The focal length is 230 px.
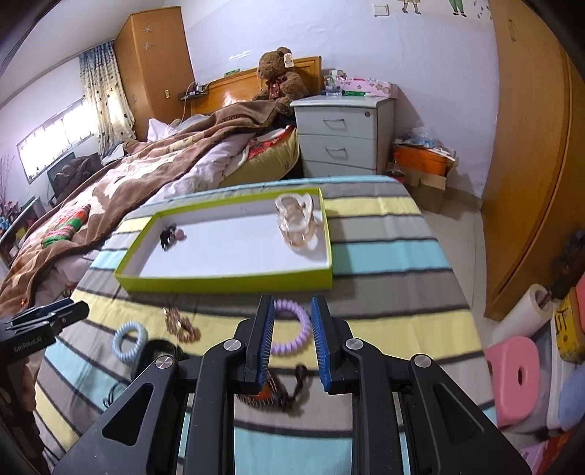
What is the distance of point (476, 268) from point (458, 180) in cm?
60.1

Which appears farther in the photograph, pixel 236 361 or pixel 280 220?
pixel 280 220

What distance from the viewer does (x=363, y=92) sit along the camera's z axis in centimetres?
89.3

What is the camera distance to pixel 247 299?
0.729ft

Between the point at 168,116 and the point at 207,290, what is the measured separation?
7.280 feet

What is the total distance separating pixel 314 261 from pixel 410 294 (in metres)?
0.11

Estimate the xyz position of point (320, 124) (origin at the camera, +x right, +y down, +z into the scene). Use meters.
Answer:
(0.133, -0.536, 0.892)

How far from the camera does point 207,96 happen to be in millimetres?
1625

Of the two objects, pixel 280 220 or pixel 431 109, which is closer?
pixel 280 220

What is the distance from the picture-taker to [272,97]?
1044 mm

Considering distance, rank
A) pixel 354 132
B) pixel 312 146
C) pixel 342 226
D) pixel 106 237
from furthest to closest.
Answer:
pixel 312 146 → pixel 354 132 → pixel 106 237 → pixel 342 226

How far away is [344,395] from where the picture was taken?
0.14 metres

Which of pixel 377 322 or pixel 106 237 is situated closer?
pixel 377 322

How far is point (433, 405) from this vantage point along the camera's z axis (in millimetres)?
43

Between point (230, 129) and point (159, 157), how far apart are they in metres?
0.58

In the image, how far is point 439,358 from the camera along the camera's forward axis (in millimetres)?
141

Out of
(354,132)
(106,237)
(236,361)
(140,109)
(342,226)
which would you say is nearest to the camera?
(236,361)

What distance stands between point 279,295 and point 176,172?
0.78 metres

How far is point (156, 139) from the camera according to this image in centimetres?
154.4

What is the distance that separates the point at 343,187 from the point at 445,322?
264 mm

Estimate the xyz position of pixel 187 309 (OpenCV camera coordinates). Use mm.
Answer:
(-113, 70, 220)

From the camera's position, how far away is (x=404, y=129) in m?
1.05

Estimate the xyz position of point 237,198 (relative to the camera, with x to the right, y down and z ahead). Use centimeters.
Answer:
(-7.9, -6.9, 32.2)
